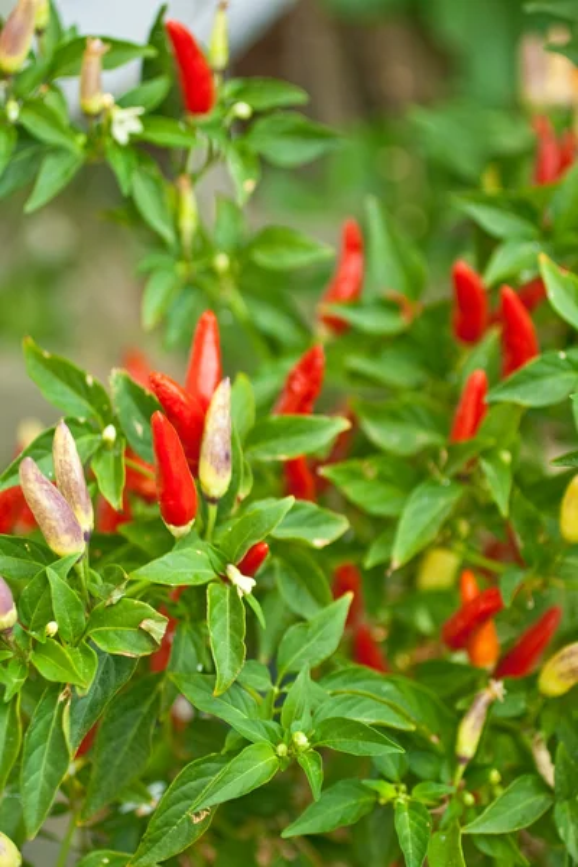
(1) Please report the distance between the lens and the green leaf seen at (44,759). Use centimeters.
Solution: 38.3 cm
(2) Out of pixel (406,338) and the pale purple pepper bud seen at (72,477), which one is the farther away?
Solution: Pixel (406,338)
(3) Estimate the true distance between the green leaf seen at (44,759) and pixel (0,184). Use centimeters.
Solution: 16.6 cm
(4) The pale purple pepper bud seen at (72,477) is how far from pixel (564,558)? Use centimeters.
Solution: 13.8 cm
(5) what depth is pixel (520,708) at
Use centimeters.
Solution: 43.5 cm
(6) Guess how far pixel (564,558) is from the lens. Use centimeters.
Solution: 45.1 cm
